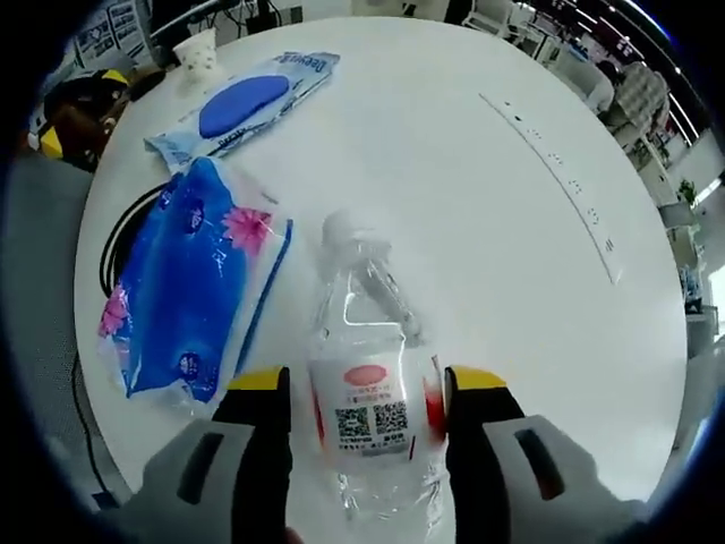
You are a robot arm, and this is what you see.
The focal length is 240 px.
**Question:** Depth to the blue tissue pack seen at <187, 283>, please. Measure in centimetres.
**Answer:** 10.2 centimetres.

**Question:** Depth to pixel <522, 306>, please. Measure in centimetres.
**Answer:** 14.0 centimetres.

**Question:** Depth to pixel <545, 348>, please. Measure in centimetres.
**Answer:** 13.1 centimetres.

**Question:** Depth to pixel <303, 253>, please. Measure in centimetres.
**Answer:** 14.0 centimetres.

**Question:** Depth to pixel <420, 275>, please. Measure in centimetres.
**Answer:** 14.1 centimetres.

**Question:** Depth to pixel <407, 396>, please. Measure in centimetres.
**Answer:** 7.3 centimetres.

